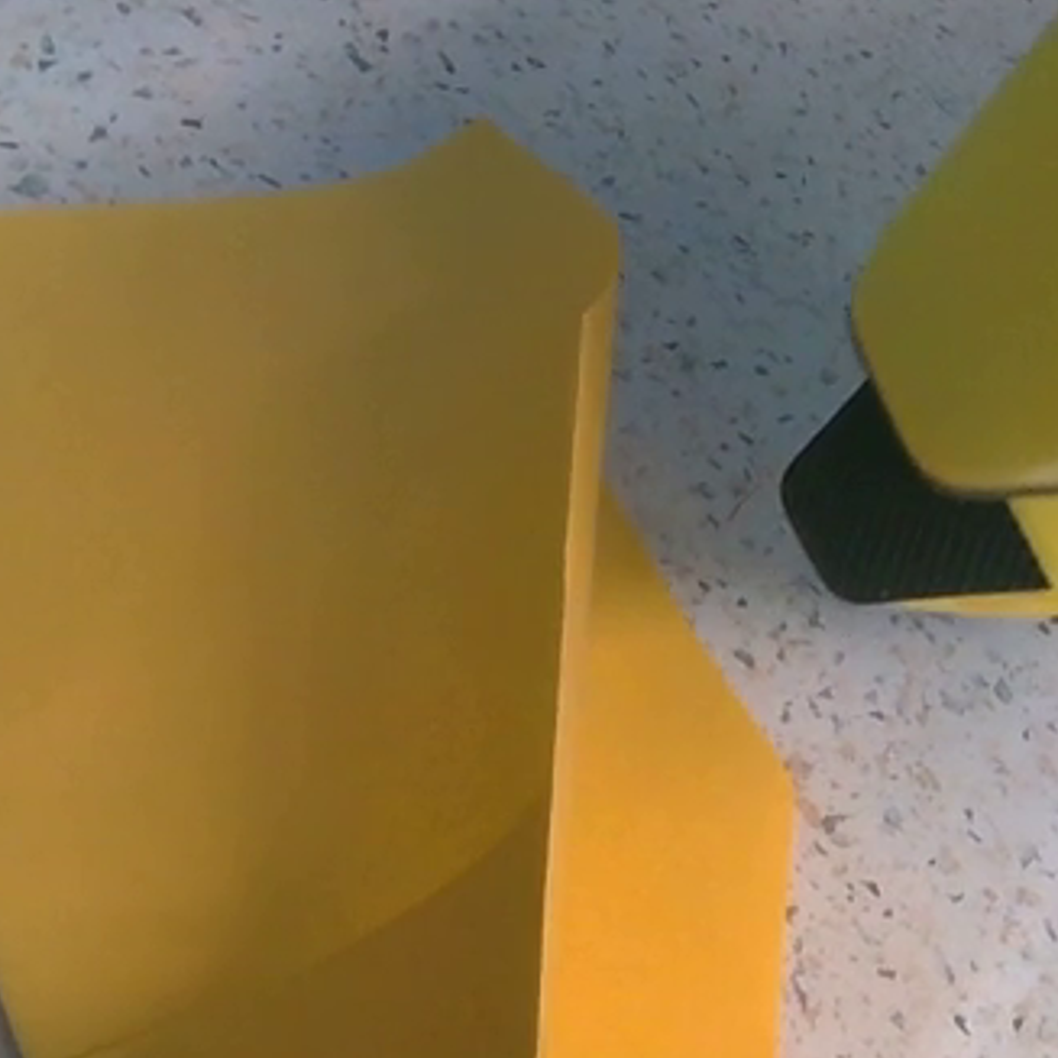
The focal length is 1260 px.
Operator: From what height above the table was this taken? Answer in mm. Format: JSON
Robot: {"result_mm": 120}
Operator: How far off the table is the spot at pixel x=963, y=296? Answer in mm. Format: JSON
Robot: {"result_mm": 82}
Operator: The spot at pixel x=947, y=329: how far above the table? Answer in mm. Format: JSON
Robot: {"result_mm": 80}
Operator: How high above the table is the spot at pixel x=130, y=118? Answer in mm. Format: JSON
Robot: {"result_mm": 0}
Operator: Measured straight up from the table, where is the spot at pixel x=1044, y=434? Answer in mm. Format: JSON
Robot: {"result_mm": 81}
